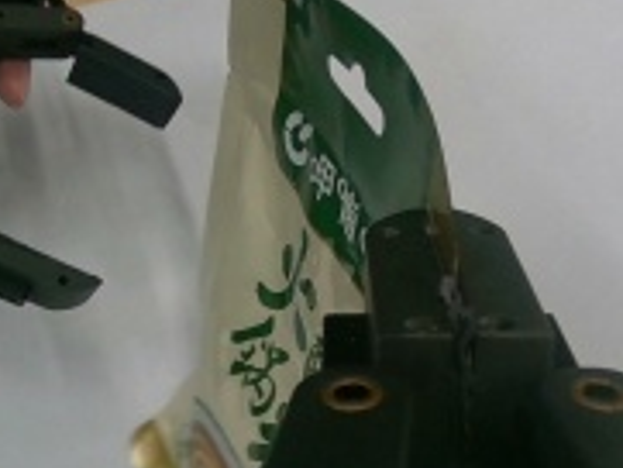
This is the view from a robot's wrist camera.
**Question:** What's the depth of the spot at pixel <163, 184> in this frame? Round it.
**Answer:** Approximately 31 cm

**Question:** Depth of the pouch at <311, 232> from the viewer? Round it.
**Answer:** Approximately 16 cm

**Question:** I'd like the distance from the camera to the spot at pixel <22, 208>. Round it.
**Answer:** Approximately 32 cm

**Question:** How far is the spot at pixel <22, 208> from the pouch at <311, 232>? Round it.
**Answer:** Approximately 20 cm

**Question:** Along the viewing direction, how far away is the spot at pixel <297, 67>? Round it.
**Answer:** Approximately 15 cm

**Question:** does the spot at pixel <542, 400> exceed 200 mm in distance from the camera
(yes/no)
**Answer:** No

